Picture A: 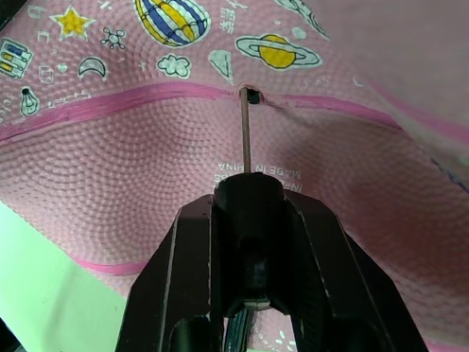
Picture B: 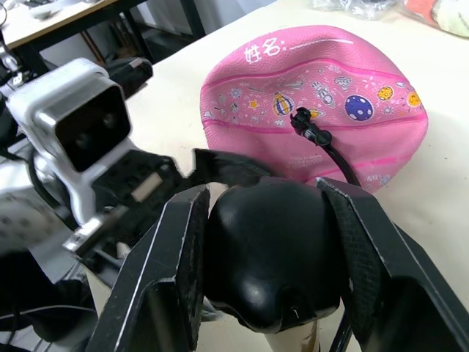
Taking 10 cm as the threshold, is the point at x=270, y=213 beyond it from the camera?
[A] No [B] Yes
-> A
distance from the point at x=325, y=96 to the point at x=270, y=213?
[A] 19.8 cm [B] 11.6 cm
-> A
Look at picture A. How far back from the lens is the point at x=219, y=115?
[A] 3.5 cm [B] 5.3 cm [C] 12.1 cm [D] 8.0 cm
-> C
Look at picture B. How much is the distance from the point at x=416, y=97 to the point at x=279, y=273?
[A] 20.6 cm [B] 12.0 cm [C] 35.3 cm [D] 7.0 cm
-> A
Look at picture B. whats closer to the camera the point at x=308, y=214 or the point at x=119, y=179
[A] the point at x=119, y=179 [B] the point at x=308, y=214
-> B
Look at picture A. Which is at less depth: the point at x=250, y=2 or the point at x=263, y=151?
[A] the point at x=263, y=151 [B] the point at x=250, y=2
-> B
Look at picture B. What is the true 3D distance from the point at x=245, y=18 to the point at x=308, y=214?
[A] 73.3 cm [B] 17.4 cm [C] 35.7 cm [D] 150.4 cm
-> A
